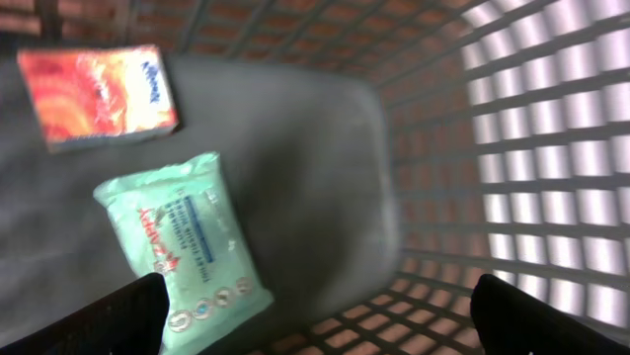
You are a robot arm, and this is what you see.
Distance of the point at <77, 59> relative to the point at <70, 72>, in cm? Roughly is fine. 1 centimeter
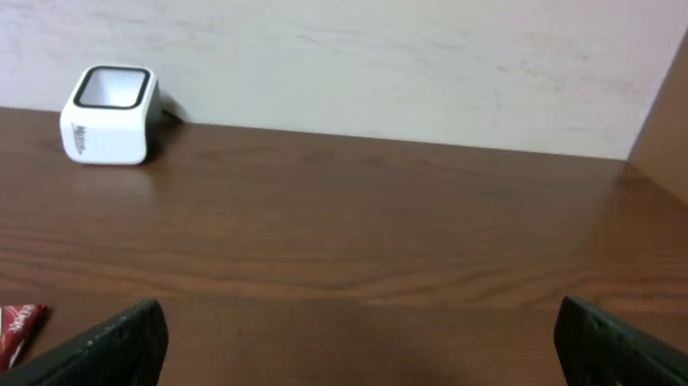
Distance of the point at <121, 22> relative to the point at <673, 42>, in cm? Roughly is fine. 75 centimeters
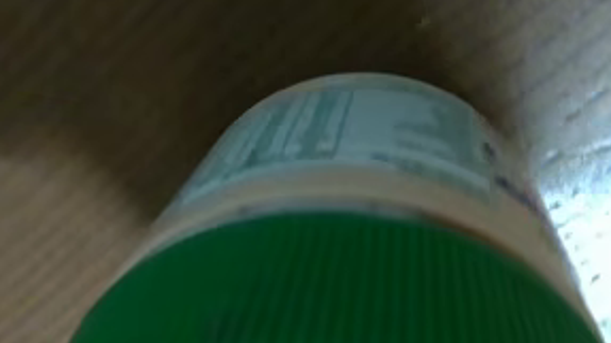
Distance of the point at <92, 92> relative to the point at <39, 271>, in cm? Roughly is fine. 4 centimeters
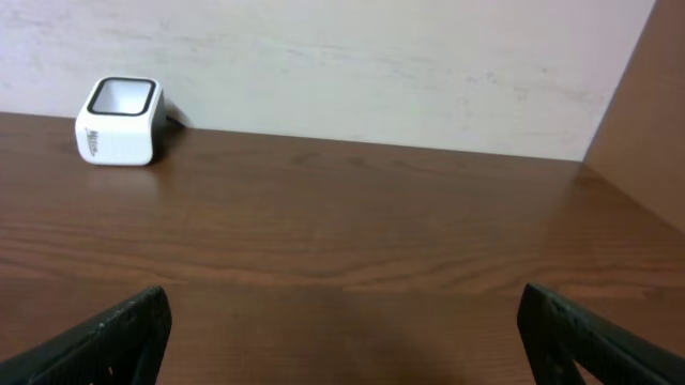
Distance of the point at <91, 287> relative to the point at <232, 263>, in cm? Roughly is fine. 11 centimeters
